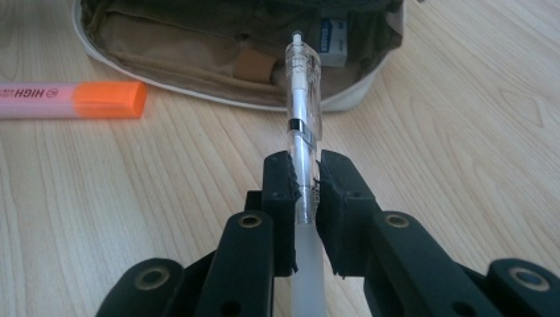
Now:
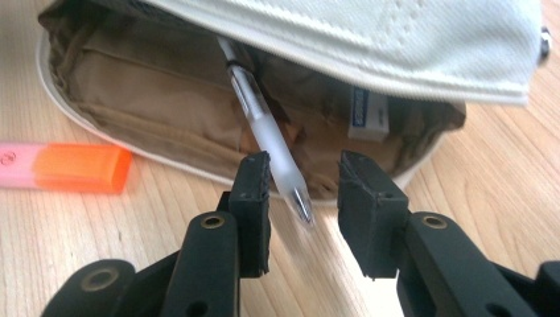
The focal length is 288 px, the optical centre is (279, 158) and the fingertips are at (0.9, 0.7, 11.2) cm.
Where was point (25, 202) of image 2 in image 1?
[65, 128]
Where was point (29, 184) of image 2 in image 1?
[68, 112]
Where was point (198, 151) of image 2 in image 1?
[200, 80]
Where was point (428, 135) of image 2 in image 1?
[378, 57]
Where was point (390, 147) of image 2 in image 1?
[350, 70]
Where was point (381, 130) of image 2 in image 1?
[341, 55]
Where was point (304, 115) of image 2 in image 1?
[281, 50]
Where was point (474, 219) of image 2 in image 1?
[417, 123]
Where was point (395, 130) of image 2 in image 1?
[353, 55]
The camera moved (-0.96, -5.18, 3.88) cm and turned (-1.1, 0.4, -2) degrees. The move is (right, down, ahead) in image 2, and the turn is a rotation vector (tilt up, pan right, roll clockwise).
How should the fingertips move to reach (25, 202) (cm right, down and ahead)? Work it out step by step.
Match in image 1: (65, 128)
Lens distortion: small
With the camera's turn undone = (65, 128) rotated by (1.1, -0.4, 2) degrees = (63, 115)
Parallax in y = 115 - 202 = -87 px
Pixels from centre = 115 - 158 = -43 px
Depth = (focal length * move down - pixels from centre * move ahead) / parallax = (288 * (-5.18) - (-43) * 3.88) / (-87) = (-1491.84 - (-166.84)) / (-87) = -1325 / (-87) = 15.2 cm
Right of the camera = (x - centre x) * depth / focal length = (25 - 279) * 15.2 / 288 = -13.4 cm
Down from the camera = (y - centre y) * depth / focal length = (202 - 158) * 15.2 / 288 = 2.3 cm
From the fingertips = (right, down, depth) - fingertips = (-13.4, 2.3, 15.2) - (0.9, 0.7, 11.2) = (-14.3, 1.6, 4.0) cm
Between the fingers? no
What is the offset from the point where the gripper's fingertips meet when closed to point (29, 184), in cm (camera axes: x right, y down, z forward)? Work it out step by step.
Match in image 1: (68, 112)
Lens distortion: small
With the camera's turn undone = (68, 112) rotated by (1.1, -0.4, 2) degrees = (66, 99)
Parallax in y = 99 - 184 = -85 px
Pixels from centre = 99 - 158 = -59 px
Depth = (focal length * move down - pixels from centre * move ahead) / parallax = (288 * (-5.18) - (-59) * 3.88) / (-85) = (-1491.84 - (-228.92)) / (-85) = -1262.92 / (-85) = 14.9 cm
Right of the camera ≈ -13.1 cm
Down from the camera ≈ 1.4 cm
From the fingertips = (right, down, depth) - fingertips = (-13.1, 1.4, 14.9) - (0.9, 0.7, 11.2) = (-14.0, 0.7, 3.7) cm
Between the fingers? no
